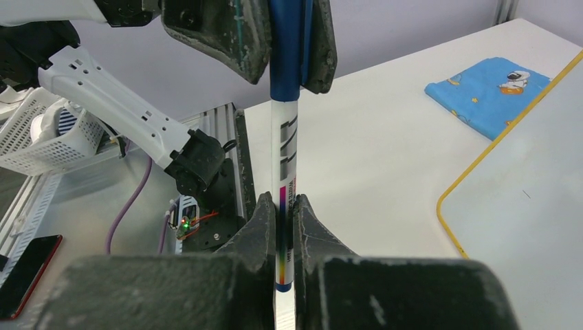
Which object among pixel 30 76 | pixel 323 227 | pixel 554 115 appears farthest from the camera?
pixel 30 76

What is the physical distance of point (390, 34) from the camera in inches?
28.72

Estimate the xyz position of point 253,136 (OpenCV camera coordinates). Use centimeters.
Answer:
(-8.2, -6.6, 66.7)

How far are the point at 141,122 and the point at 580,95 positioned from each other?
502 mm

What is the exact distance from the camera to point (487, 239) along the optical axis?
0.343 meters

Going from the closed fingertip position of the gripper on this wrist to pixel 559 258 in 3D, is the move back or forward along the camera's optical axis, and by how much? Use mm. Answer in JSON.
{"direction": "forward", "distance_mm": 129}

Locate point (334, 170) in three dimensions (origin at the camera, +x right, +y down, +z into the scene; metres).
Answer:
(0.081, 0.008, 0.542)

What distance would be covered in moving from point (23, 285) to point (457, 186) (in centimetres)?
74.4

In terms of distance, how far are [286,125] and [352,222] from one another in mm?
382

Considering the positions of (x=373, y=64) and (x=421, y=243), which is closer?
(x=421, y=243)

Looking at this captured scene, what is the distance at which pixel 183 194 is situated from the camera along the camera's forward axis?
47.4 cm

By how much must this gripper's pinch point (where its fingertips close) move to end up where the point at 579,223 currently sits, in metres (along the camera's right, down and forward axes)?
(0.265, 0.035, 0.120)

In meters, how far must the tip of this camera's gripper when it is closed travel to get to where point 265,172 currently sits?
0.437

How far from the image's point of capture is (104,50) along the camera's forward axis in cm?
62.5

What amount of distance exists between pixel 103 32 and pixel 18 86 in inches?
11.21

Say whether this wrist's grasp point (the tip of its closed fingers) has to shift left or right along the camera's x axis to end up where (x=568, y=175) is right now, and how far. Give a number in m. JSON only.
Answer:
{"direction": "right", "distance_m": 0.267}

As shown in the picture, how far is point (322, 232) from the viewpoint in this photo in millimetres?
95

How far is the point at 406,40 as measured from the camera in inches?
29.61

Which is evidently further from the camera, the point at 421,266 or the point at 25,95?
the point at 25,95

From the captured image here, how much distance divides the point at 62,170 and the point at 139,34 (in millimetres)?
433

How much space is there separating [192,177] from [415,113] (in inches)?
17.01

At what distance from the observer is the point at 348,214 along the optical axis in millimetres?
474

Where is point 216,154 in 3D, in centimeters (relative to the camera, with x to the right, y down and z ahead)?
(-11.5, -1.8, 46.9)

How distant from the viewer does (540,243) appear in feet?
0.967

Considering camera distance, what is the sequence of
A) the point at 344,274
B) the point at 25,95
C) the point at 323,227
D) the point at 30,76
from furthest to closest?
the point at 25,95, the point at 30,76, the point at 323,227, the point at 344,274

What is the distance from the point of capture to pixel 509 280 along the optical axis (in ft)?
1.035

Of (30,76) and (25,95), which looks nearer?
(30,76)
